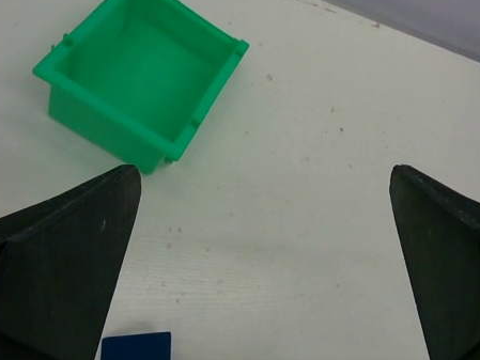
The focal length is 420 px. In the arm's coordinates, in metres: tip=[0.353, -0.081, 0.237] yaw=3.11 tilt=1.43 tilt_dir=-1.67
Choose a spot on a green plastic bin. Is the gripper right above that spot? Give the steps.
Green plastic bin: pixel (138, 75)
Going straight down, the gripper lands at: (135, 304)
Error right in the picture: about -0.038 m
Error up in the picture: about 0.210 m
Picture right, in the arm's axes = (cos(yaw), sin(yaw)) = (cos(3.11), sin(3.11)) = (-1.000, 0.032)
Picture up, in the arm's axes = (-sin(yaw), cos(yaw)) = (-0.032, -1.000)
Move = error right * picture right + error up * picture up = -0.038 * (-1.000, 0.032) + 0.210 * (-0.032, -1.000) = (0.031, -0.211) m
New position = tip + move = (0.353, -0.081) + (0.031, -0.211) = (0.384, -0.292) m
Length of the move = sqrt(0.031^2 + (-0.211)^2) = 0.213 m
Lined up (within 0.02 m)? 0.213 >= 0.02, so no
